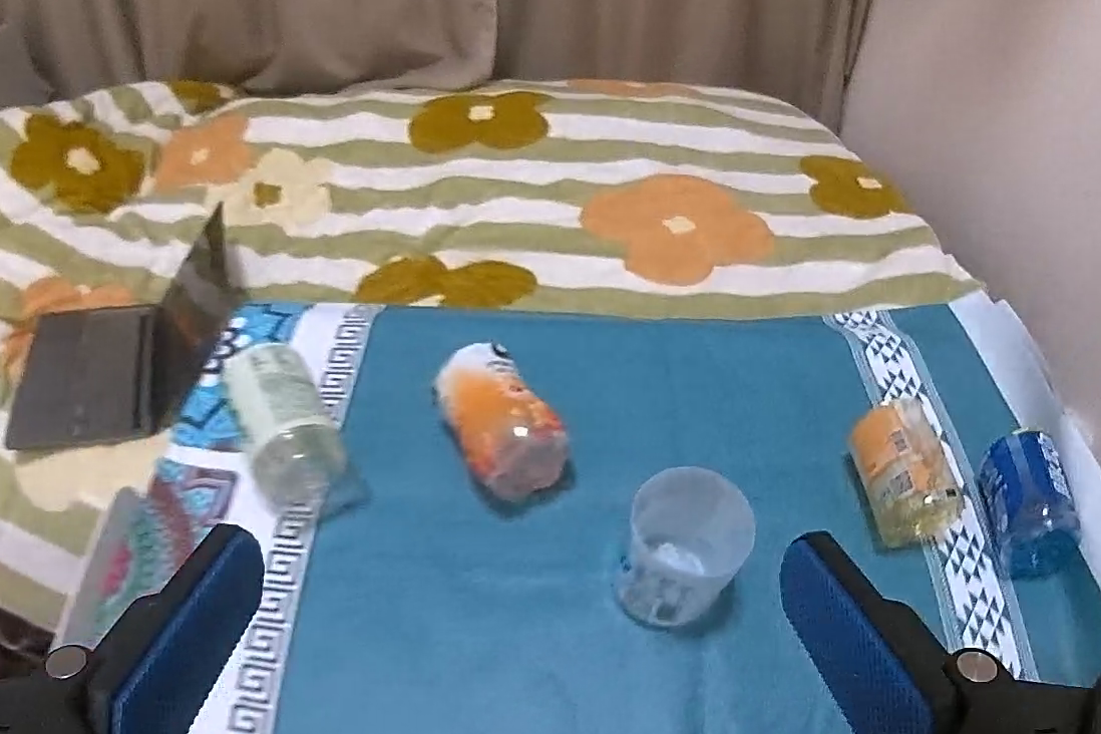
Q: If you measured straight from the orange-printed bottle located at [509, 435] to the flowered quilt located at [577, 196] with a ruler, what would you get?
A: ~68.7 cm.
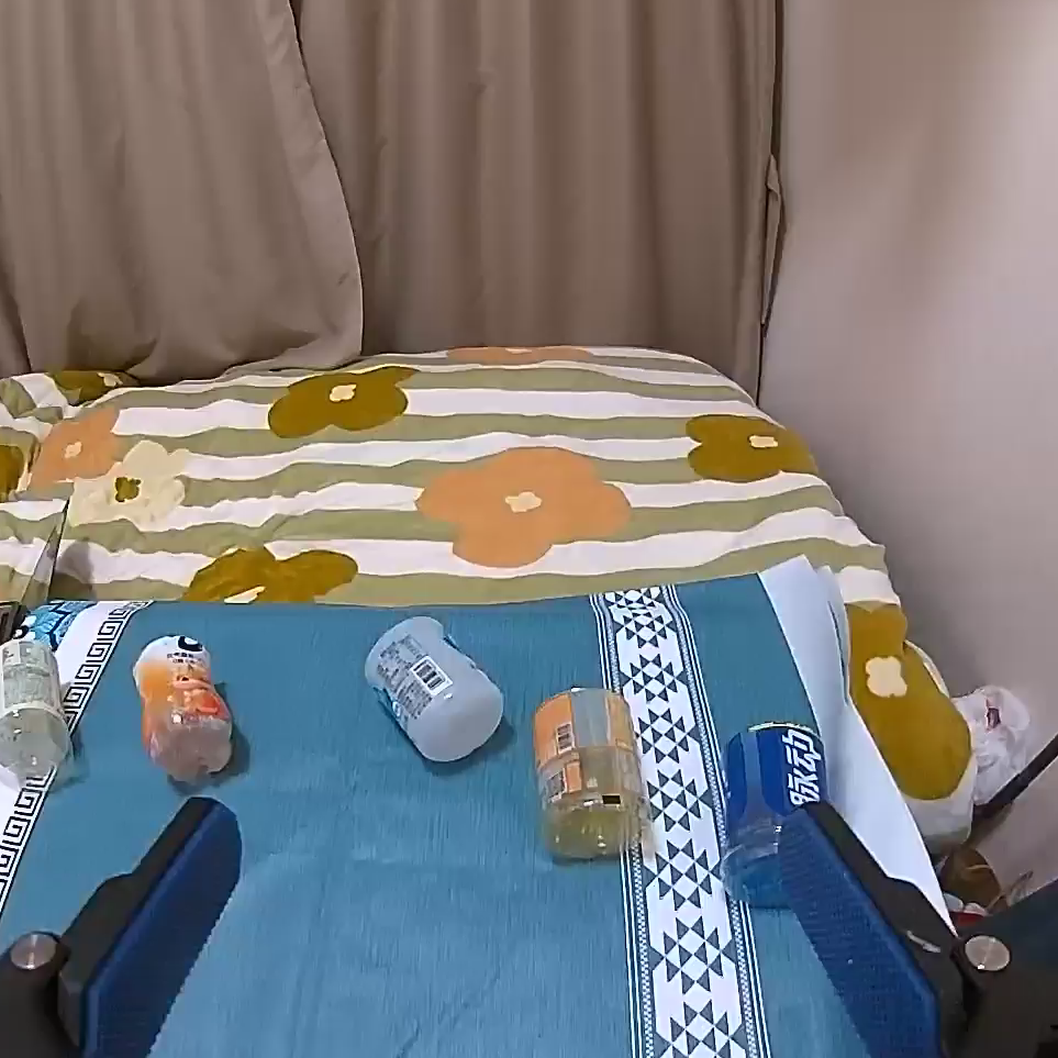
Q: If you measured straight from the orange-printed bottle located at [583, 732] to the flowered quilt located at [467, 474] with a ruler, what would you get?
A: ~70.3 cm.
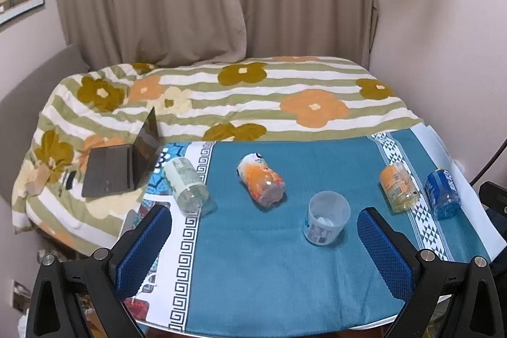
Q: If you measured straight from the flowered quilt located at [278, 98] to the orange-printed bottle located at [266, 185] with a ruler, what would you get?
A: ~69.1 cm.
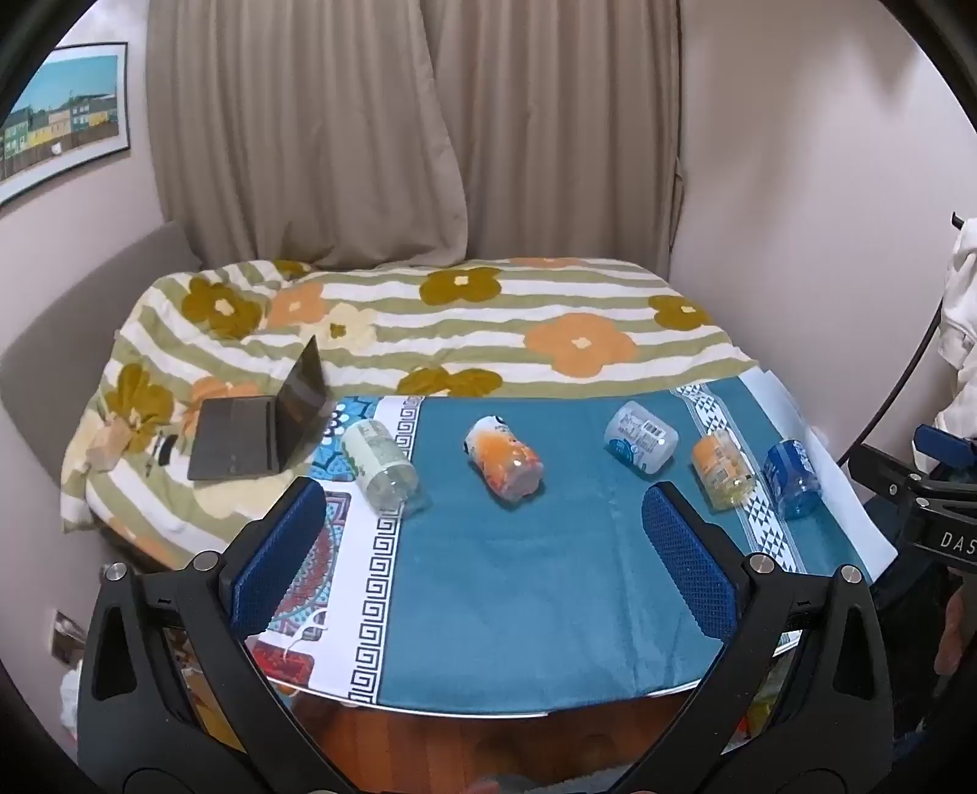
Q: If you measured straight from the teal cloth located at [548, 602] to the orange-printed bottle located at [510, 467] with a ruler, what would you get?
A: ~14.3 cm.
